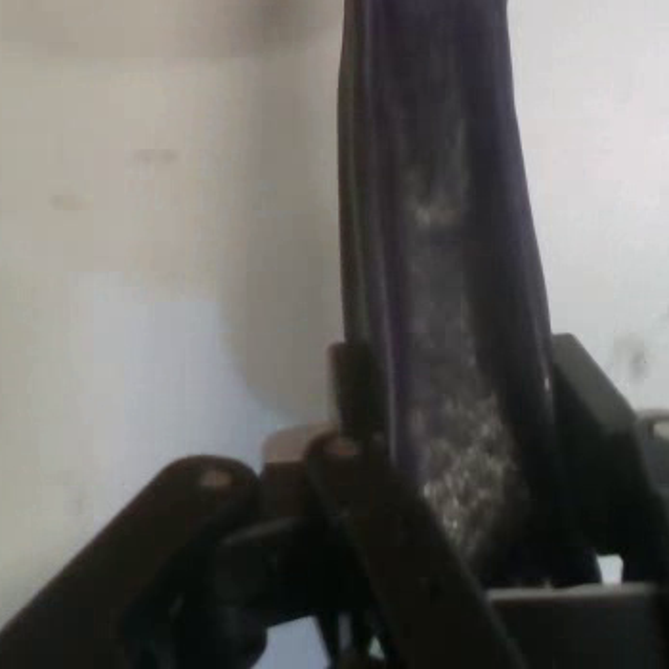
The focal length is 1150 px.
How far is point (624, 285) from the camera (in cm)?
29.1
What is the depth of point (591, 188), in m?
0.296
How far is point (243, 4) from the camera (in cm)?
30.4
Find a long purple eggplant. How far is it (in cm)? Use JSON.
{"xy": [444, 278], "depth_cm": 17.8}
